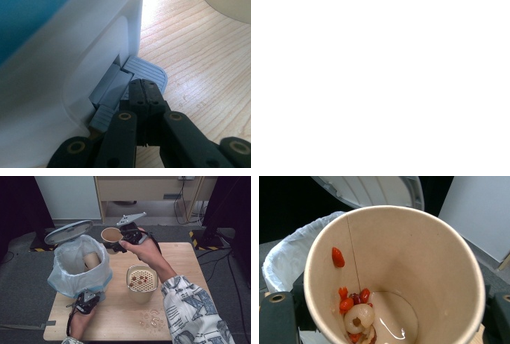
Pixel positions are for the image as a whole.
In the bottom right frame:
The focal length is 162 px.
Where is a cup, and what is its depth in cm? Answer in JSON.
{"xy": [419, 257], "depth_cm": 11.5}
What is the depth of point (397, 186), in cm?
18.7
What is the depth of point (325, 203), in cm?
138.7
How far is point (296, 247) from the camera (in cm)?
28.4
